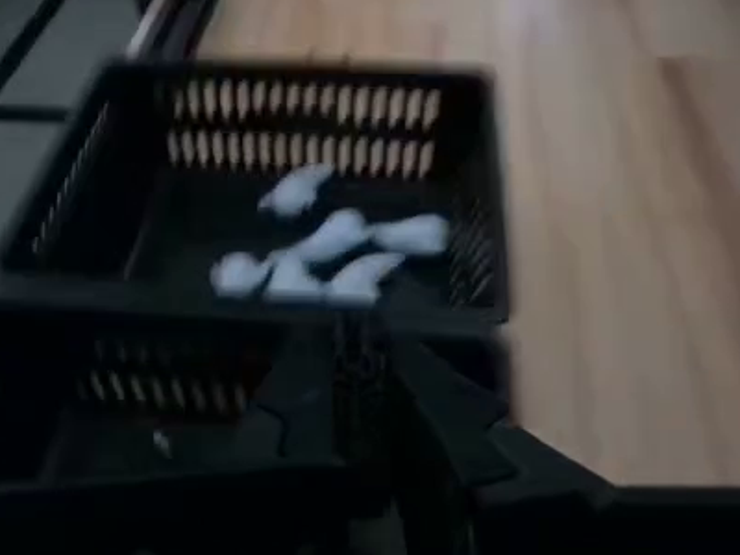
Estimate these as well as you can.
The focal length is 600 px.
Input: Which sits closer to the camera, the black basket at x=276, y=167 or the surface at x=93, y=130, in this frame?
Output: The surface at x=93, y=130.
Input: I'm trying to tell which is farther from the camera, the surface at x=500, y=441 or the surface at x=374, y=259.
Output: The surface at x=374, y=259.
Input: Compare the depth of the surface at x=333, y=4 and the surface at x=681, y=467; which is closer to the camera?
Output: The surface at x=681, y=467.
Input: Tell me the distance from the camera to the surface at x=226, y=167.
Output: Approx. 25.6 cm.
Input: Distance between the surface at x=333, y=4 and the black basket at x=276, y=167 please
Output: Approx. 14.0 cm.
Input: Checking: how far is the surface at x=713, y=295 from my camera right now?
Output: Approx. 22.9 cm.
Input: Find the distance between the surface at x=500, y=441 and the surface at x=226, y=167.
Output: Approx. 21.3 cm.
